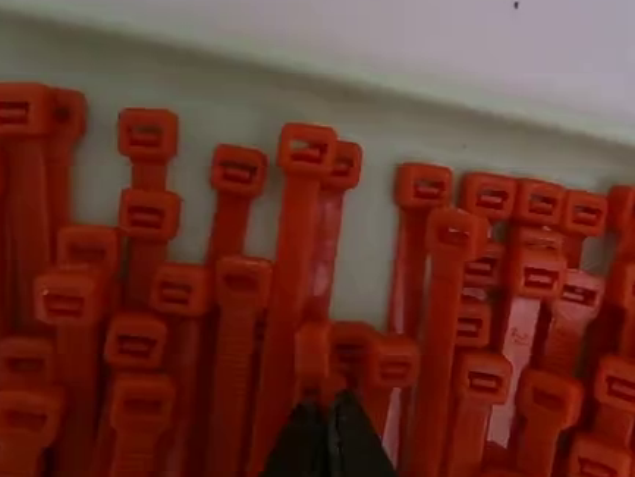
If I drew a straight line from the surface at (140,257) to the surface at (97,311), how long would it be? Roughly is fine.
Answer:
1 cm
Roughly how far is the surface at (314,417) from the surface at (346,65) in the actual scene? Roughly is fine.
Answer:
6 cm
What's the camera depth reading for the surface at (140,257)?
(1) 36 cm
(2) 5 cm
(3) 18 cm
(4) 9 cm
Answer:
4
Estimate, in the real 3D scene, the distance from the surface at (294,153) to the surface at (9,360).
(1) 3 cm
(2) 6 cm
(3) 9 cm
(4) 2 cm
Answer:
2
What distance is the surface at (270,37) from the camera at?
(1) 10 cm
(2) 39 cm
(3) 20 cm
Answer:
1
